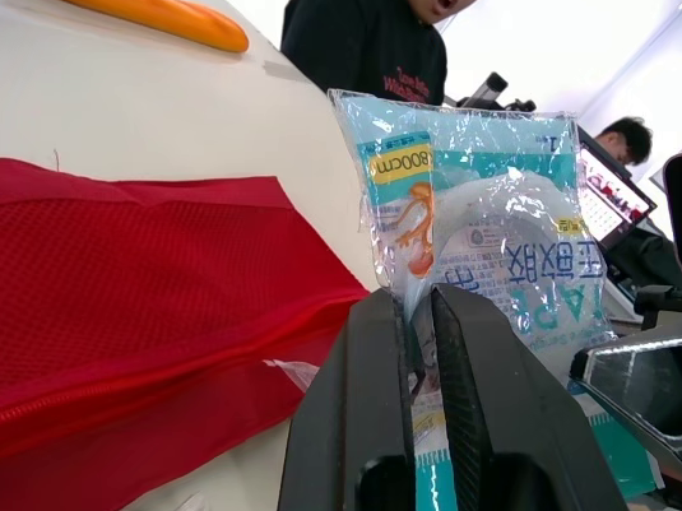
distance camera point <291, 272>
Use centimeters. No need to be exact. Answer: Estimated at 32cm.
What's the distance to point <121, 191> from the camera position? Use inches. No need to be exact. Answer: 11in or so.
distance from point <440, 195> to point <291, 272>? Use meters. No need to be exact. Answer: It's about 0.22m.
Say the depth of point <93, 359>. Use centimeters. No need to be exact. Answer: It's roughly 19cm from the lens.
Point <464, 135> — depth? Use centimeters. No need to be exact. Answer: 12cm.
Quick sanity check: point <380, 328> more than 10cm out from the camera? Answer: No
